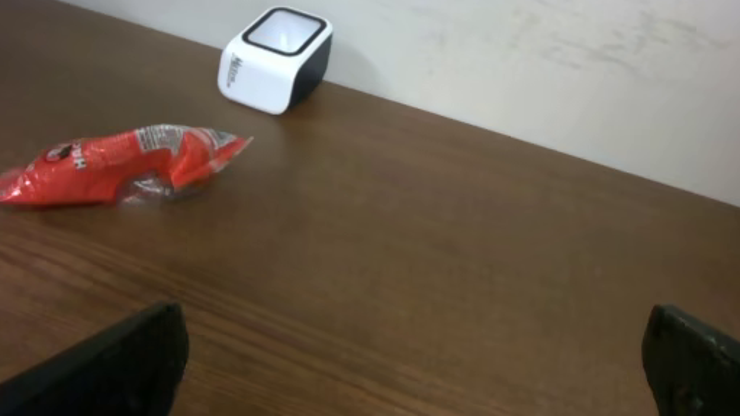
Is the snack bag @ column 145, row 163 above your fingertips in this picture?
Yes.

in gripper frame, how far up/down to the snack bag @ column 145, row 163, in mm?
Down 73 mm.

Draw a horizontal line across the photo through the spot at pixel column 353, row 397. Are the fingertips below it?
No.

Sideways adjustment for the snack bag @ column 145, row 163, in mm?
Left 192 mm.

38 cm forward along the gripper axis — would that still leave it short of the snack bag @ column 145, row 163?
No.

